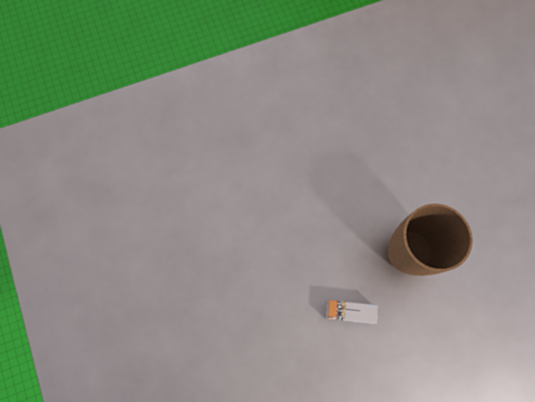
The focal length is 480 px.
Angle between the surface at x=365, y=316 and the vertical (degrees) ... 90
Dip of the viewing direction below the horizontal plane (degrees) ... 75
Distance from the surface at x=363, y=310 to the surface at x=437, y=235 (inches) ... 4.7
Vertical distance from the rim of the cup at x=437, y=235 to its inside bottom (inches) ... 3.7
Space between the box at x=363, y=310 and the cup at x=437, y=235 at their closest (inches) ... 1.8
